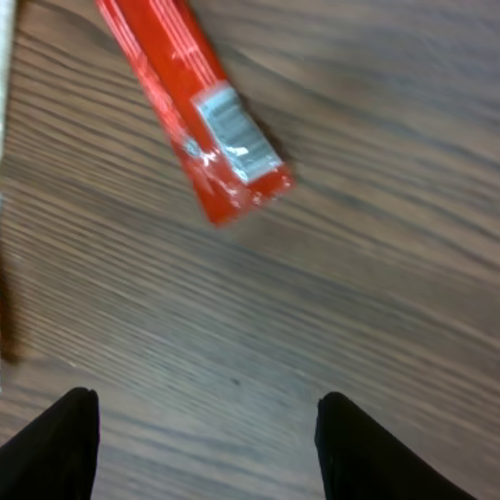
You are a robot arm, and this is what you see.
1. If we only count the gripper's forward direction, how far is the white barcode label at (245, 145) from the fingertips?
For the fingertips to be even with the white barcode label at (245, 145), the arm must advance 9.9 centimetres.
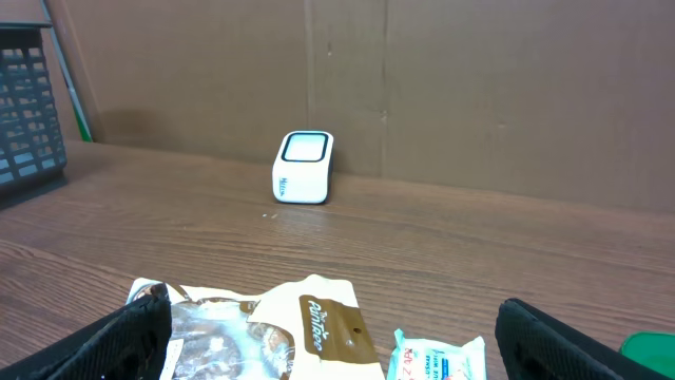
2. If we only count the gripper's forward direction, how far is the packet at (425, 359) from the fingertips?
For the fingertips to be even with the packet at (425, 359), the arm must advance 11.1 centimetres.
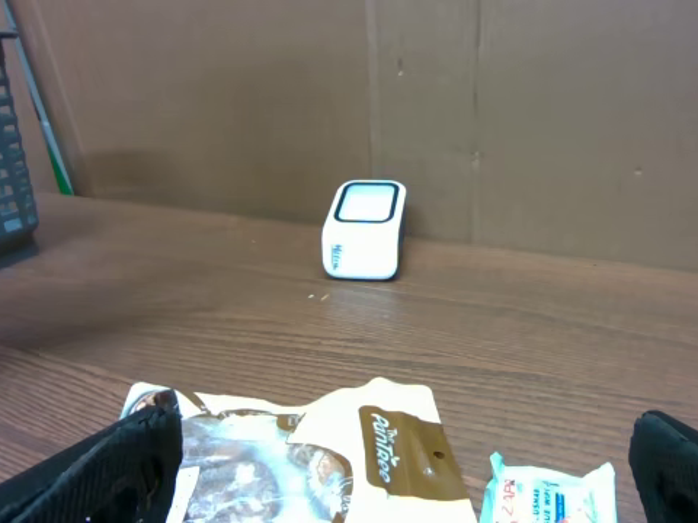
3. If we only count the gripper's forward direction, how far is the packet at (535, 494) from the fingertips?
For the fingertips to be even with the packet at (535, 494), the arm must advance 11.1 centimetres.
